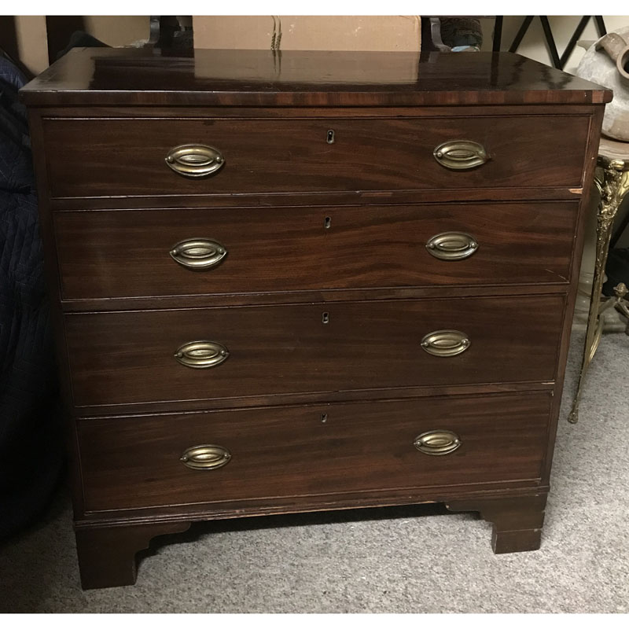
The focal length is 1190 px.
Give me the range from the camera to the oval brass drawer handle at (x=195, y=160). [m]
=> 1.912 m or so.
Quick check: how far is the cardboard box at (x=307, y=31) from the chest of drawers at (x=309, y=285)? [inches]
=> About 25.4 in apart.
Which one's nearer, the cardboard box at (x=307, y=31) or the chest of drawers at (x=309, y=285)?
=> The chest of drawers, by the look of it.
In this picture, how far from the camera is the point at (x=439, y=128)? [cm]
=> That's 195.1 cm.
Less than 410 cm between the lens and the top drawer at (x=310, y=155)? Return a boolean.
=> true
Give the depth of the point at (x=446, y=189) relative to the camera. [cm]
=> 199.4 cm from the camera.
